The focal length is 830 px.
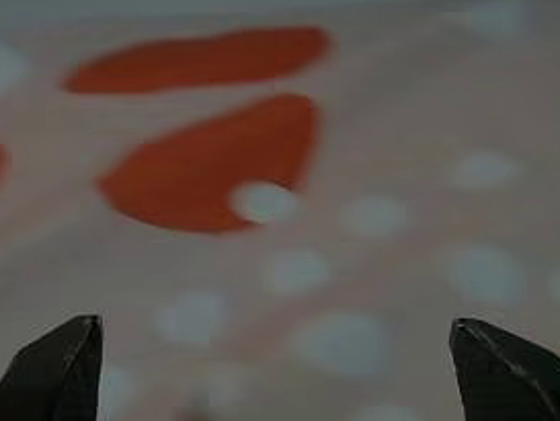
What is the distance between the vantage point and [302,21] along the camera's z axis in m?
0.26

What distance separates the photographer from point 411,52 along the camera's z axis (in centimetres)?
21.3

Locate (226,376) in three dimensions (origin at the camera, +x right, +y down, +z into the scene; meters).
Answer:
(-0.010, 0.029, 0.144)

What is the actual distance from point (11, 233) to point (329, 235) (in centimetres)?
6.9

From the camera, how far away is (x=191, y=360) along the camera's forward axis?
14.8 centimetres

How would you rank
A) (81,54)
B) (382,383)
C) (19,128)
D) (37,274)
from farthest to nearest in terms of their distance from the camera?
(81,54) > (19,128) > (37,274) > (382,383)

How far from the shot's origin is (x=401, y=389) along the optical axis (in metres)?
0.14

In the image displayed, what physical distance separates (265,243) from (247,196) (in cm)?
1.5

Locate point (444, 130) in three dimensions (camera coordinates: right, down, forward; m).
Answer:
(0.035, -0.017, 0.184)

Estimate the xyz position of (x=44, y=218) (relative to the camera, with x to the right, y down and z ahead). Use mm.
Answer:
(-52, 2, 179)

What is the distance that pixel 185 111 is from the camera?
0.683 feet

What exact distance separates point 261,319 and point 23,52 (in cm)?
15.2

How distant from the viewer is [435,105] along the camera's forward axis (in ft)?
0.63

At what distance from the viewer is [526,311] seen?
0.475ft

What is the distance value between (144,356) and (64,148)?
73mm

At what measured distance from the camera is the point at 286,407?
5.44 inches

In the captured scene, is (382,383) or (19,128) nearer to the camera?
(382,383)

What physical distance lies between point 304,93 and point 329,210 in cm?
4.6

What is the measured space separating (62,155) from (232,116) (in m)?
0.04

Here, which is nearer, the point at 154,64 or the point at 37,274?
the point at 37,274

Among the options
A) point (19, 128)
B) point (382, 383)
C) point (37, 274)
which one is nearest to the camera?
point (382, 383)

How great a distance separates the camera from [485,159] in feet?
0.57

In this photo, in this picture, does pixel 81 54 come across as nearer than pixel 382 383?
No
